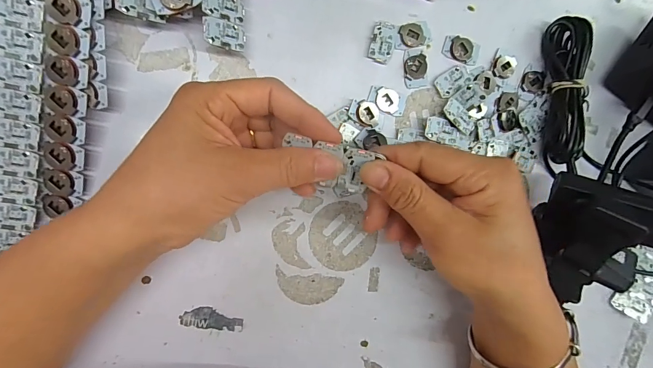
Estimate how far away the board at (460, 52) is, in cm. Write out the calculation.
Opposite edges: (443, 44), (478, 55)
Actual size ≈ 3.0 cm
Apparent size = sqrt((478 - 443)^2 + (55 - 44)^2) = 37 px
Focal length ≈ 350 px
Depth = focal length * actual size / apparent size = 350 * 3.0 / 37 = 28.4 cm
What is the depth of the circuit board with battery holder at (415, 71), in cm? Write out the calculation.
Opposite edges: (415, 48), (416, 88)
Actual size ≈ 3.2 cm
Apparent size = sqrt((416 - 415)^2 + (88 - 48)^2) = 40 px
Depth = focal length * actual size / apparent size = 350 * 3.2 / 40 = 28.0 cm
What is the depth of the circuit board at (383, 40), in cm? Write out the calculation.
Opposite edges: (388, 22), (378, 63)
Actual size ≈ 3.2 cm
Apparent size = sqrt((388 - 378)^2 + (63 - 22)^2) = 42 px
Depth = focal length * actual size / apparent size = 350 * 3.2 / 42 = 26.7 cm
